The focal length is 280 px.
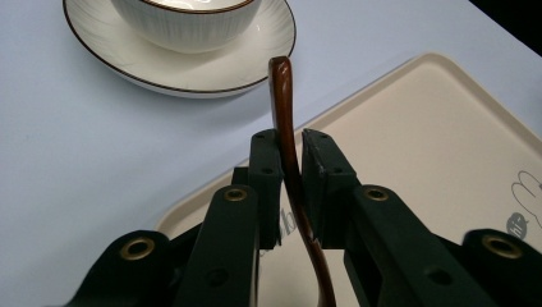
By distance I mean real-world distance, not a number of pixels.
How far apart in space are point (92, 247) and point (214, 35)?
0.152 m

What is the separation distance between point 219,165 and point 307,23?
201 mm

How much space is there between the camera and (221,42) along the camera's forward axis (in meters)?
0.201

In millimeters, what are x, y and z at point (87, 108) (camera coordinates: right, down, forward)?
(-132, -33, 199)

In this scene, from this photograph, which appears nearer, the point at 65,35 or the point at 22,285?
the point at 22,285

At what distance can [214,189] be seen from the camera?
18.5 cm

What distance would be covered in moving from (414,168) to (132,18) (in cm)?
25.1

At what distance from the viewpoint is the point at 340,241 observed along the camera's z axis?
0.086 m

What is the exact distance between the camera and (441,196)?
0.242 meters

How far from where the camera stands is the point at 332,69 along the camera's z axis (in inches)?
11.21

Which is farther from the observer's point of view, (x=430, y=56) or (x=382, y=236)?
(x=430, y=56)

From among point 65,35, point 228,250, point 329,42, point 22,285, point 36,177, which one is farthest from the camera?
point 329,42

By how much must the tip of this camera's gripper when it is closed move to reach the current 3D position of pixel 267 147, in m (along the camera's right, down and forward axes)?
(-0.011, -0.004, -0.014)

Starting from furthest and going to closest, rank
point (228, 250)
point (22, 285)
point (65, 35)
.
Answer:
1. point (65, 35)
2. point (22, 285)
3. point (228, 250)

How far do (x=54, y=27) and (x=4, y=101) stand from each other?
0.076 metres

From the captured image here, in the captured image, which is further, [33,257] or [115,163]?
[115,163]

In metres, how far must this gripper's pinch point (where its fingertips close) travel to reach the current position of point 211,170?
0.105

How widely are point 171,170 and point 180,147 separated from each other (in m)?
0.019

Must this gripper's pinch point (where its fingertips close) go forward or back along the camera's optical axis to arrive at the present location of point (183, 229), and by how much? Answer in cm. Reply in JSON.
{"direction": "forward", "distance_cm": 6.4}

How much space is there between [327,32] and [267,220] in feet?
0.924

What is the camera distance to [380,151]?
0.248 metres

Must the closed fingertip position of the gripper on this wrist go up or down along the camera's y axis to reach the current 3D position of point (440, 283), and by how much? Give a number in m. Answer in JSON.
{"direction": "down", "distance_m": 0.022}

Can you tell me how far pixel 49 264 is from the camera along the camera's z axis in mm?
152

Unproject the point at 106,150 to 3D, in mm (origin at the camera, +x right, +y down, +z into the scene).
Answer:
(-112, -2, 188)

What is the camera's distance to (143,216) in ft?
0.576

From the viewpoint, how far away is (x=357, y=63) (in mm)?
300

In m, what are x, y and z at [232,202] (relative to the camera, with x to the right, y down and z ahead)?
(-0.010, 0.013, 0.071)
